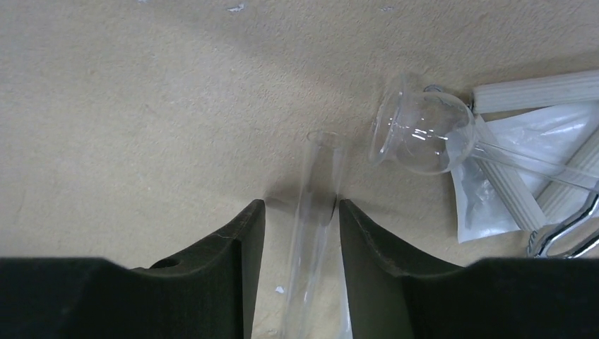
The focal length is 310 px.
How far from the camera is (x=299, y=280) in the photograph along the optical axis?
0.182 m

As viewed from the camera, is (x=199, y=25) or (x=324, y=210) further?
(x=324, y=210)

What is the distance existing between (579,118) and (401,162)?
2.66 inches

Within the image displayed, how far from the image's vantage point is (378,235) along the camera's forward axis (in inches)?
3.82

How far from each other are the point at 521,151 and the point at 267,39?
0.113 metres

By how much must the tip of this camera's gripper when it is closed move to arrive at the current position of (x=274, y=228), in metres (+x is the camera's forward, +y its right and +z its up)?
(0.015, -0.015, -0.014)

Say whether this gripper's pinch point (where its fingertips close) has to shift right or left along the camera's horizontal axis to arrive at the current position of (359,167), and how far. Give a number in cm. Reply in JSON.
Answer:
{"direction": "right", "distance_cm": 2.6}

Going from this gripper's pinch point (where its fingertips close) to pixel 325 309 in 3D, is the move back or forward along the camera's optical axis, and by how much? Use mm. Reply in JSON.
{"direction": "forward", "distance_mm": 43}

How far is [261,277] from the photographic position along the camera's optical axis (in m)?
0.184

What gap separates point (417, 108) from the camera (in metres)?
0.122

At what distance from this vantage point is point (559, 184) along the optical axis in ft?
0.421

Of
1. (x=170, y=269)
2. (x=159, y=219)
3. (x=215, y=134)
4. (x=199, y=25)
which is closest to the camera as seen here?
(x=170, y=269)

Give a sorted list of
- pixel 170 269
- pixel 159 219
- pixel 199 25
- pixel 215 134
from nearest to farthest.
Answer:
pixel 170 269
pixel 199 25
pixel 215 134
pixel 159 219

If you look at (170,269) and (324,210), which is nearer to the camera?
(170,269)

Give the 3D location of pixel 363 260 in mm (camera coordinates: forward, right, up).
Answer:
(87, 17, -25)

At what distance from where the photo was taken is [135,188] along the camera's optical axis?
0.529 ft

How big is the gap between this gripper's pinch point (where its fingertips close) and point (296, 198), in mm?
6

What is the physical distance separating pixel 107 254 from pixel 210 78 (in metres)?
0.137

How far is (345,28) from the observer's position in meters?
0.114

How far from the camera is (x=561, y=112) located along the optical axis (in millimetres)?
116

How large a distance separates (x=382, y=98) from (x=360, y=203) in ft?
0.171

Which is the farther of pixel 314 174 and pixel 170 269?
pixel 314 174

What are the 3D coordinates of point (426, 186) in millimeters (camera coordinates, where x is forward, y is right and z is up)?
(143, 56, -6)

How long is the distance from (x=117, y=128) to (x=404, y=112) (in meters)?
0.131

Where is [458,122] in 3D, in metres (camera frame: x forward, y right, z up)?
(0.121, 0.061, 0.021)

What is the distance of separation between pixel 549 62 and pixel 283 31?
0.327 feet

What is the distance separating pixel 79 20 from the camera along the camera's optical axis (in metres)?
0.122
